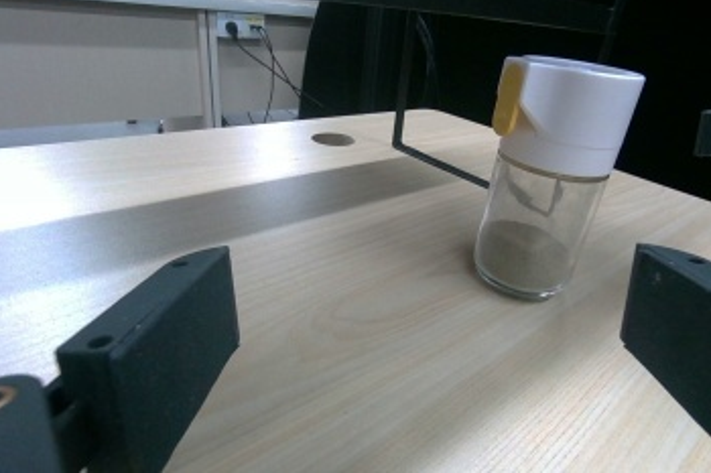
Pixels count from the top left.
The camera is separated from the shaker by 8 inches.
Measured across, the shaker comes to 2 inches.
